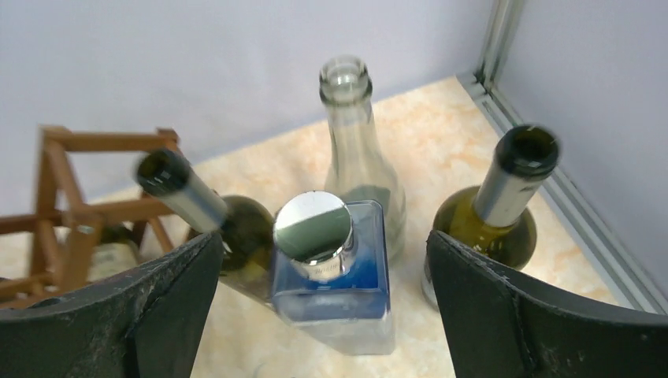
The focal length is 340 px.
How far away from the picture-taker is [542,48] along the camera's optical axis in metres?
0.463

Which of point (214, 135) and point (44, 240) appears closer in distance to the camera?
point (44, 240)

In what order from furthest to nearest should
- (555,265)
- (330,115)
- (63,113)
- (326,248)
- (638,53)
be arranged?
1. (63,113)
2. (555,265)
3. (638,53)
4. (330,115)
5. (326,248)

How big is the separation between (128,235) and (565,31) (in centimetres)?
60.5

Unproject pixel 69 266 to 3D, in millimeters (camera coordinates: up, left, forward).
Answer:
(-63, 221, 281)

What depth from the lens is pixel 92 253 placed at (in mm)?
283

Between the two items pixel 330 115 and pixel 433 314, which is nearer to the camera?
pixel 330 115

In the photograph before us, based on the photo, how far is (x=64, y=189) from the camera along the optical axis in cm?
28.3

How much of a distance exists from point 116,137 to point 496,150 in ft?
1.160

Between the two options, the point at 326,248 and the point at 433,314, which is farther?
the point at 433,314

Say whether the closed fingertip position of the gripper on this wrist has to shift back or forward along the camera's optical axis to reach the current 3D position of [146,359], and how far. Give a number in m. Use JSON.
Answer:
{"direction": "back", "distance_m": 0.062}

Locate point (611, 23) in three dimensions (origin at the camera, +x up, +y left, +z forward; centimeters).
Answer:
(17.8, -29.4, 35.7)

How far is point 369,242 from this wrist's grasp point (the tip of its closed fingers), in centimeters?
4.0

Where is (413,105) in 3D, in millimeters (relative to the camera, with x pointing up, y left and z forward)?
(143, -132, 564)

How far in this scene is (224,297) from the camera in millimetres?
455

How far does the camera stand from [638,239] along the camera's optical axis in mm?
414

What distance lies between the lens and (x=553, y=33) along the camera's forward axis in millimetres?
436

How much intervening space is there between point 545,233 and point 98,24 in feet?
1.906

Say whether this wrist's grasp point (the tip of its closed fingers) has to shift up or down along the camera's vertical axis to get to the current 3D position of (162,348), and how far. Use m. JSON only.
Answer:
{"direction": "down", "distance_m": 0.024}

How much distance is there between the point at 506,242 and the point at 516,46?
416 mm

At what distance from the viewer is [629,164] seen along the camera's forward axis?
39.4cm

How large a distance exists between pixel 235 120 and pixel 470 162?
36.6 cm

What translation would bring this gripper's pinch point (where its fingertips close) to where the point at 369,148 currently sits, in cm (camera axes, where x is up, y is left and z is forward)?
(5.1, -3.0, 9.7)

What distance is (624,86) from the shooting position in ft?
1.203

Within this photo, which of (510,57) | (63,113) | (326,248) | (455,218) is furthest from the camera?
(510,57)

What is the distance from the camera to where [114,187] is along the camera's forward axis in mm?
577

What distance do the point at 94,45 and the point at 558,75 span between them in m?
0.580
